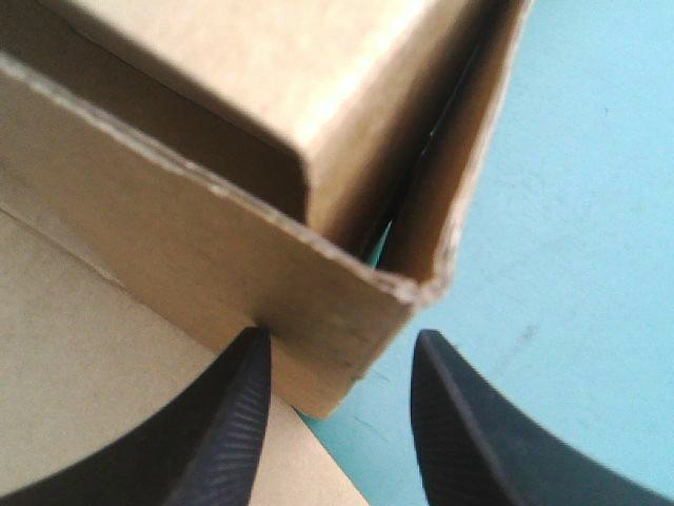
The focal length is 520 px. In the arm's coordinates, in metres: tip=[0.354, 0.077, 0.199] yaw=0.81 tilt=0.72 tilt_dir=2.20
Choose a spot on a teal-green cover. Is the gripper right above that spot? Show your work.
Teal-green cover: pixel (590, 211)
Spot straight below the gripper: (325, 373)
Offset right in the image ≈ 0.159 m
Offset up in the image ≈ 0.097 m
Image right, in the arm's axes = (cos(yaw), sin(yaw)) = (cos(0.81), sin(0.81)) = (0.689, 0.724)
Image up, in the arm's axes = (-sin(yaw), cos(yaw)) = (-0.724, 0.689)
Move = offset right × image right + offset up × image up = 0.159 × (0.689, 0.724) + 0.097 × (-0.724, 0.689) = (0.039, 0.182) m
Goal = tip + move = (0.354, 0.077) + (0.039, 0.182) = (0.393, 0.259) m
Length of the move = √(0.039² + 0.182²) = 0.186 m
Lined up (within 0.02 m)? 0.186 ≥ 0.02, so no
